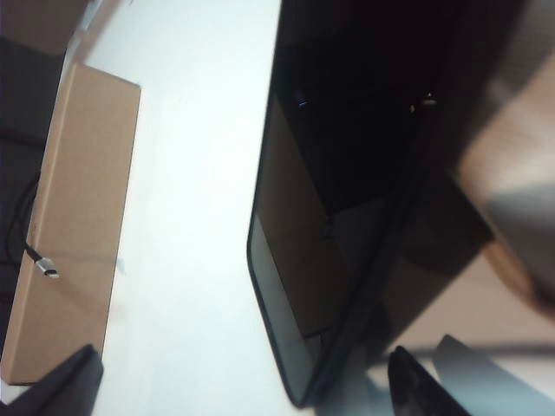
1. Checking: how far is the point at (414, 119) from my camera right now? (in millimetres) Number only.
73
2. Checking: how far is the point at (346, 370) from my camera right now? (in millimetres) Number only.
148
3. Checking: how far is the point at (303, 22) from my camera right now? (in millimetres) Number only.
113
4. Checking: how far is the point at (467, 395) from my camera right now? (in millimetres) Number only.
114
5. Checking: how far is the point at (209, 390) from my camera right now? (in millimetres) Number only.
214
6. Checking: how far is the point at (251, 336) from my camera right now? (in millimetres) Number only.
195
